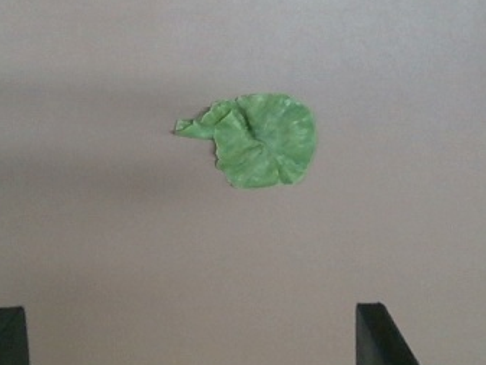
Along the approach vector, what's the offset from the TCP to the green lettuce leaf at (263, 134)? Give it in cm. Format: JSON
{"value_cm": 43}

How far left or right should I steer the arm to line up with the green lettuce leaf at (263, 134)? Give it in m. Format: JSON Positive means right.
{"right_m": 0.05}

